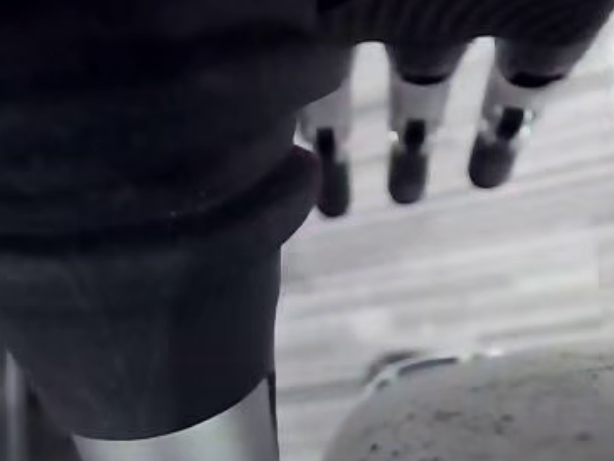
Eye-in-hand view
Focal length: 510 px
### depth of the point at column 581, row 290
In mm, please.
502 mm

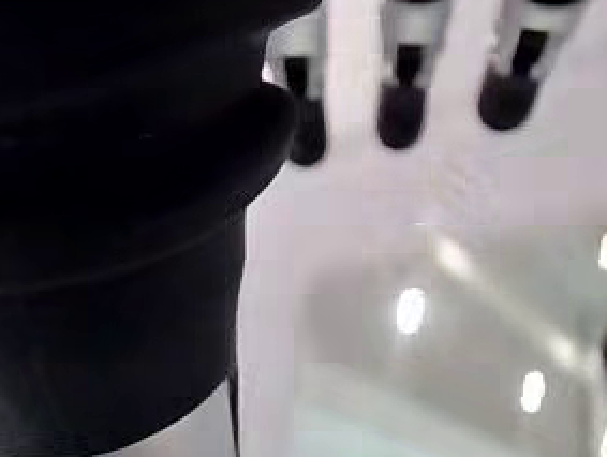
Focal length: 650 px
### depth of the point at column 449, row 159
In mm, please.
811 mm

